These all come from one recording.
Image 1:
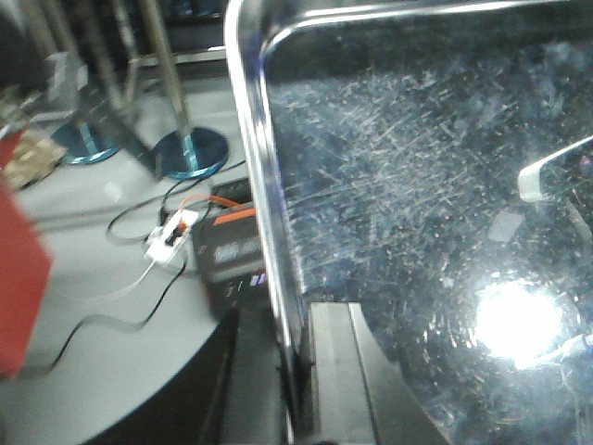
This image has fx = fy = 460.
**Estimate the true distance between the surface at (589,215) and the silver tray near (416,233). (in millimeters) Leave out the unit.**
77

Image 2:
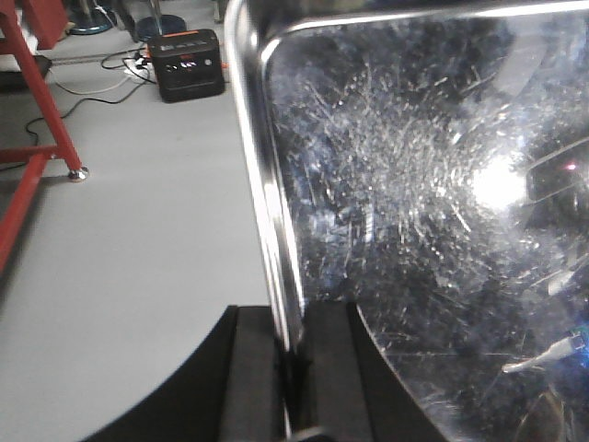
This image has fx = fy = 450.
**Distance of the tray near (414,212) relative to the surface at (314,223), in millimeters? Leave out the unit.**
36

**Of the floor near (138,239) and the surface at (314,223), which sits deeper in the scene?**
floor near (138,239)

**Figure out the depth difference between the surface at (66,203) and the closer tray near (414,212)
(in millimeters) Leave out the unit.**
1638

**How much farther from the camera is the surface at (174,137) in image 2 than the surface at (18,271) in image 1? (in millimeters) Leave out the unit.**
845

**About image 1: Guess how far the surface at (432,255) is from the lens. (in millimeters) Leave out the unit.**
172

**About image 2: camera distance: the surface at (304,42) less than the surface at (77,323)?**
yes

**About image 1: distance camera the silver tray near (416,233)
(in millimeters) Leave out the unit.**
174

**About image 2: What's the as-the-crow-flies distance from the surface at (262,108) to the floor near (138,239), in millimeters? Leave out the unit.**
1551

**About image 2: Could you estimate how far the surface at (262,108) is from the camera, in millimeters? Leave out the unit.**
170

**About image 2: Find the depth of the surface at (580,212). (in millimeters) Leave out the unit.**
185

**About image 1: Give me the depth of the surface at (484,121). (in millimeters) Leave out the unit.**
188

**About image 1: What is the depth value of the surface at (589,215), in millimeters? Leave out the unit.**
189

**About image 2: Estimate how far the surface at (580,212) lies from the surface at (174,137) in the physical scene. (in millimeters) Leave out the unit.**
2081

